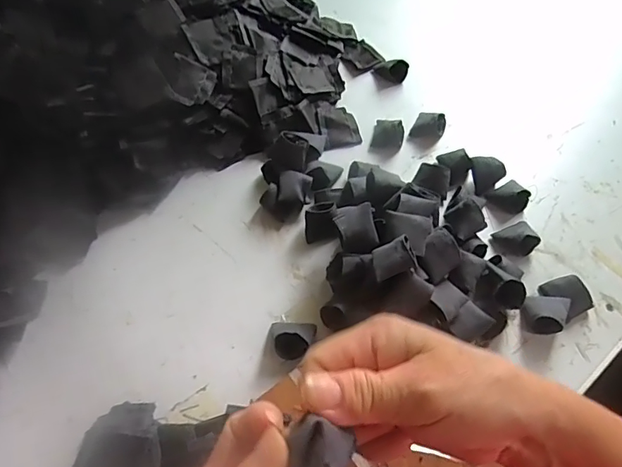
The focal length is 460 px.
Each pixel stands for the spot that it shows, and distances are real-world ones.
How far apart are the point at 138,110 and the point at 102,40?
11.2 cm

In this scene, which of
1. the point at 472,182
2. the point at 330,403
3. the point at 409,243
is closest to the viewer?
the point at 330,403

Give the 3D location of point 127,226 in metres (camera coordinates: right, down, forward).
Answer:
(-0.194, -0.008, 0.510)

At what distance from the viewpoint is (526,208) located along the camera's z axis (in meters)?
0.506

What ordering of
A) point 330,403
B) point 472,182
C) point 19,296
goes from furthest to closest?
point 472,182, point 19,296, point 330,403

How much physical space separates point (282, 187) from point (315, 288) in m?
0.116

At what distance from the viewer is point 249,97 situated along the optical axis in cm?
54.4

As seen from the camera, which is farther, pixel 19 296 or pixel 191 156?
pixel 191 156

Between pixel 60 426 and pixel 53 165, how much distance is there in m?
0.242

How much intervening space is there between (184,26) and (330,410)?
47.8cm

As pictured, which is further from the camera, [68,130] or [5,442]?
[68,130]

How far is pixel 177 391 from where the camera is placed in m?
0.421

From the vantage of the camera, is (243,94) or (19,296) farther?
(243,94)

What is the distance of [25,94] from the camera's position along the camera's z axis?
48.8cm

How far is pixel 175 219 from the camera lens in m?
0.514

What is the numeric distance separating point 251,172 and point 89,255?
0.188m

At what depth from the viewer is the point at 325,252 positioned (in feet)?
1.591

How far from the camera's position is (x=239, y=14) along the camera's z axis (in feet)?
1.871

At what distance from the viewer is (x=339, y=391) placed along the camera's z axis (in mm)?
195

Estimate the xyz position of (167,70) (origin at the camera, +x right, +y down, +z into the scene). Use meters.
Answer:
(-0.152, -0.173, 0.510)

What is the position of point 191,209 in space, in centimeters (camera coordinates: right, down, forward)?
(-12.9, -2.7, 52.0)

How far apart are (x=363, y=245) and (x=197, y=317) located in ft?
0.577

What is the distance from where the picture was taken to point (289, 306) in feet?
1.505
